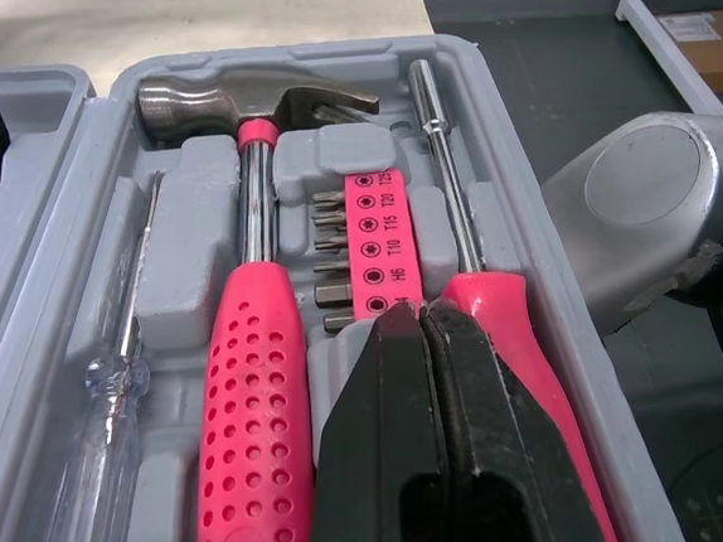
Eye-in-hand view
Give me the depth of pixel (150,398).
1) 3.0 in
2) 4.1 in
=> 2) 4.1 in
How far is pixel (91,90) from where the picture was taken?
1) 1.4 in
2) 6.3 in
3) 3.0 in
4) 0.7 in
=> 2) 6.3 in
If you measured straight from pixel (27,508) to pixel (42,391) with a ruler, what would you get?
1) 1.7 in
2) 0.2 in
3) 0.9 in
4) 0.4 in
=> 3) 0.9 in
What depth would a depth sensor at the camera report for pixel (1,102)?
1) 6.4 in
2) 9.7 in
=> 1) 6.4 in
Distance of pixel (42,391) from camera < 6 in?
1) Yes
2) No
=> 1) Yes
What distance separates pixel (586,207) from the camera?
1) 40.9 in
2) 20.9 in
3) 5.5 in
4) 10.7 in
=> 4) 10.7 in
